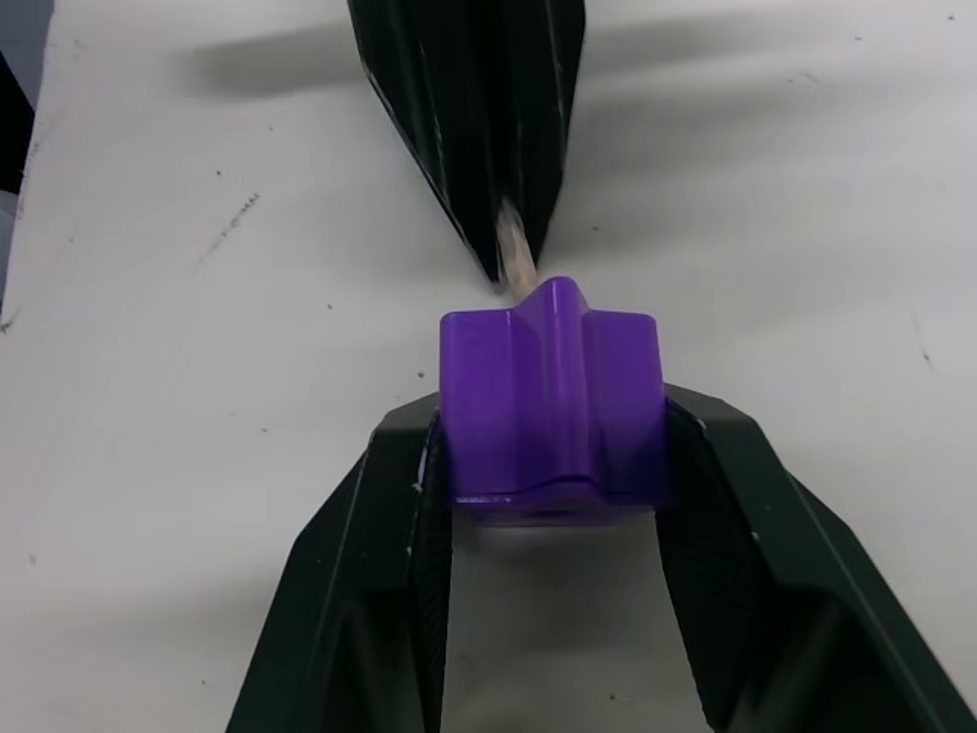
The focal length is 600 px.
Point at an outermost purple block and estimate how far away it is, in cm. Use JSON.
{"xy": [551, 381], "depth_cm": 7.4}
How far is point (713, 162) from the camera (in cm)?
12.4
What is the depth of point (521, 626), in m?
0.088
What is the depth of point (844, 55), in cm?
13.7
